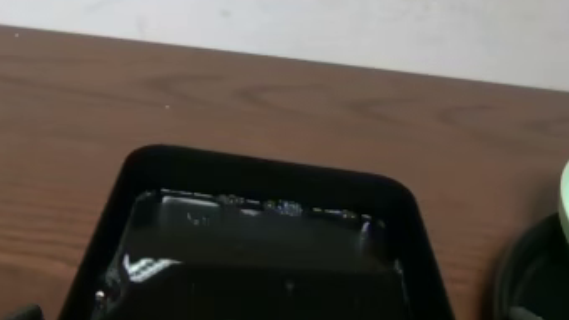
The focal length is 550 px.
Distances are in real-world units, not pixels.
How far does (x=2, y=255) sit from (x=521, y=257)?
0.318 metres

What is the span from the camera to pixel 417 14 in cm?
57.9

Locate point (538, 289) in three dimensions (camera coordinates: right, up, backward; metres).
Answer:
(0.160, -0.081, -0.348)

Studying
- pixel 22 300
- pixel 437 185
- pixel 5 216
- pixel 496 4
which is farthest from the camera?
pixel 496 4

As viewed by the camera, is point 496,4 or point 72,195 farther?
point 496,4

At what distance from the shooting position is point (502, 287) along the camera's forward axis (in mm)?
330

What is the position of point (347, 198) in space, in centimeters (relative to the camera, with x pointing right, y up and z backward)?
(4.1, -2.5, -36.0)

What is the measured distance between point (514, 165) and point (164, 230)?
1.060 feet

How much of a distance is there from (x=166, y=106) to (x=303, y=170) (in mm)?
172

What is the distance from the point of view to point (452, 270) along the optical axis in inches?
14.18

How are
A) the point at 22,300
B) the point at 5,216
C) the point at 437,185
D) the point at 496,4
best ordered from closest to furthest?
the point at 22,300, the point at 5,216, the point at 437,185, the point at 496,4

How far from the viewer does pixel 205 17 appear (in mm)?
555

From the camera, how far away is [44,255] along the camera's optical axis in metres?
0.308

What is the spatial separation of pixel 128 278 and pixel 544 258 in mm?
274

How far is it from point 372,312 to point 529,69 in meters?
0.440

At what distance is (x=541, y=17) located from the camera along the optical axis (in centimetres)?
59.6

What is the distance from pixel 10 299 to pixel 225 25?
1.191 ft

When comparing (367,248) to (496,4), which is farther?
(496,4)

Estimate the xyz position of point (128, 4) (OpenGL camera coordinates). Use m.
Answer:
(-0.158, 0.157, -0.539)

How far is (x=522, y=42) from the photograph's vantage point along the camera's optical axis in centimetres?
61.1

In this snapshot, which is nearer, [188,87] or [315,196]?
[315,196]

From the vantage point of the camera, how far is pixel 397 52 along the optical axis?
1.978 ft

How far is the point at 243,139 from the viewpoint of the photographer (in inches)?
17.51
